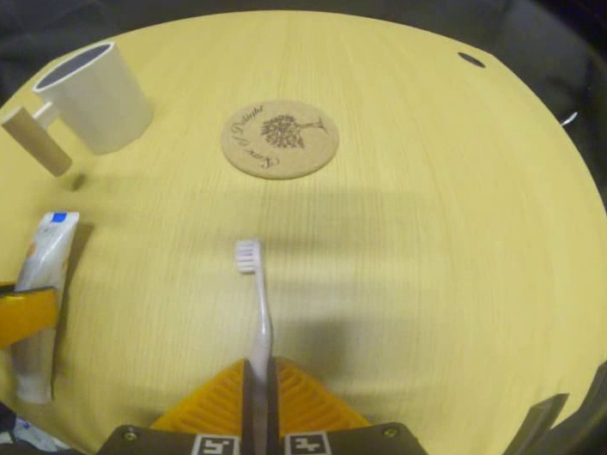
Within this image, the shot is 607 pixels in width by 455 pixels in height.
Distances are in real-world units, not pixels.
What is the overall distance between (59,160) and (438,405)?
1.080 ft

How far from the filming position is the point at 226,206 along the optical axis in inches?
7.01

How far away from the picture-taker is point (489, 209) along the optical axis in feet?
0.625

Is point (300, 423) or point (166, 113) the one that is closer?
point (300, 423)

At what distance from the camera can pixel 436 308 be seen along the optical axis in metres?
0.156

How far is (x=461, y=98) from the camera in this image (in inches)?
10.14

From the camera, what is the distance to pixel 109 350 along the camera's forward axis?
0.128m

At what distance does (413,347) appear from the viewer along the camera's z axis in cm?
14.4

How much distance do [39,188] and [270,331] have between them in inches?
10.84

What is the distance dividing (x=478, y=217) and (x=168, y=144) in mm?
258

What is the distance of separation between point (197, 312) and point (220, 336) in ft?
0.069

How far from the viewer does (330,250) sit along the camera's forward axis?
169 mm

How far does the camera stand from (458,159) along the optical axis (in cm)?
21.0

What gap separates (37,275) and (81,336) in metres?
0.059

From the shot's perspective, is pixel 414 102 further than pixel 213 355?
Yes

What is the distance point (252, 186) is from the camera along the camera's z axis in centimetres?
18.6

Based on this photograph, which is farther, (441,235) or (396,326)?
(441,235)

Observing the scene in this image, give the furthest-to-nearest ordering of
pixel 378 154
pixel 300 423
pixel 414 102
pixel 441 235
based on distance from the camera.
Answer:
pixel 414 102 → pixel 378 154 → pixel 441 235 → pixel 300 423

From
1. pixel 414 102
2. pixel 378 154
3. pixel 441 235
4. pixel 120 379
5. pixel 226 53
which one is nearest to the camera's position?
pixel 120 379

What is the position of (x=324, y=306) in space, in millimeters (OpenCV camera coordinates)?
(13, 51, 153)

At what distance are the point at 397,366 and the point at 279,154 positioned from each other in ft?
0.589

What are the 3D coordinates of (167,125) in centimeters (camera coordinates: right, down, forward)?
(-11.7, -10.8, 21.2)

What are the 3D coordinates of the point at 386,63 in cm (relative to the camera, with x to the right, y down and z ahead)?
(11.5, -23.7, 28.1)
